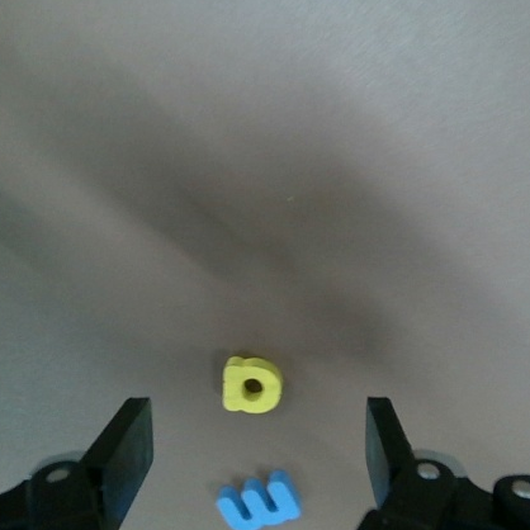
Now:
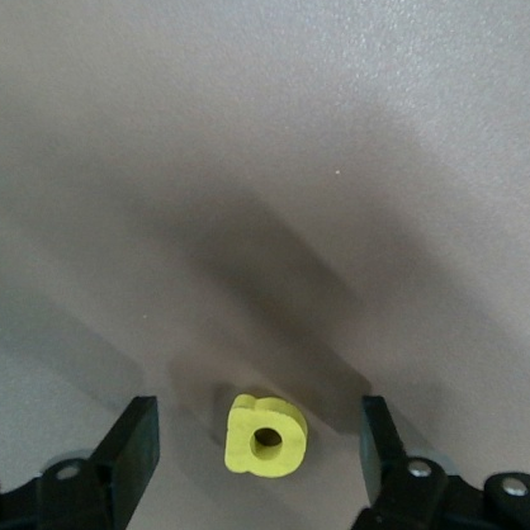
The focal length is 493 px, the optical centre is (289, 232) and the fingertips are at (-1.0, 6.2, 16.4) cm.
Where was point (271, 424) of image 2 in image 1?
[255, 376]
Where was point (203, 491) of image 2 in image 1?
[208, 425]
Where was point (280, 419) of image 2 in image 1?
[262, 372]
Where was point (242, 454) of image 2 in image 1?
[235, 398]
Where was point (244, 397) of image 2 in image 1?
[234, 358]
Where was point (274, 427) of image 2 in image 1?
[257, 378]
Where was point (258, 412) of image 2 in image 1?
[245, 368]
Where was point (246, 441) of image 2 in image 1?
[238, 389]
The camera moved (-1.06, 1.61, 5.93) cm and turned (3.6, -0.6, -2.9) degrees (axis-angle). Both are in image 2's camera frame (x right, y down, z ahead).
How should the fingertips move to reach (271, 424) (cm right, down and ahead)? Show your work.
Match in image 1: (255, 376)
Lens distortion: small
Without the rotation = (255, 376) rotated by (-3.6, 0.6, 2.9) degrees = (251, 408)
Parallax in x = 251 - 271 = -20 px
Pixels from centre = 251 - 289 = -38 px
Depth = (focal length * move right - pixels from centre * move ahead) / parallax = (493 * (-1.06) - (-38) * 5.93) / (-20) = (-522.58 - (-225.34)) / (-20) = -297.24 / (-20) = 14.9 cm
Right of the camera = (x - centre x) * depth / focal length = (271 - 289) * 14.9 / 493 = -0.5 cm
Down from the camera = (y - centre y) * depth / focal length = (424 - 232) * 14.9 / 493 = 5.8 cm
From the fingertips = (right, down, depth) - fingertips = (-0.5, 5.8, 14.9) - (-1.0, 6.2, 16.4) = (0.5, -0.4, -1.5) cm
Is that point where the fingertips would close? yes
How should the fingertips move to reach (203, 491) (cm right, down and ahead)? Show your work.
Match in image 1: (208, 425)
Lens distortion: small
Without the rotation = (208, 425) rotated by (-3.6, 0.6, 2.9) degrees = (200, 457)
Parallax in y = 457 - 491 = -34 px
Pixels from centre = 457 - 232 = 225 px
Depth = (focal length * move down - pixels from centre * move ahead) / parallax = (493 * 1.61 - 225 * 5.93) / (-34) = (793.73 - 1334.25) / (-34) = -540.52 / (-34) = 15.9 cm
Right of the camera = (x - centre x) * depth / focal length = (203 - 289) * 15.9 / 493 = -2.8 cm
Down from the camera = (y - centre y) * depth / focal length = (491 - 232) * 15.9 / 493 = 8.4 cm
From the fingertips = (right, down, depth) - fingertips = (-2.8, 8.4, 15.9) - (-1.0, 6.2, 16.4) = (-1.8, 2.2, -0.5) cm
Is that point where the fingertips would close? no
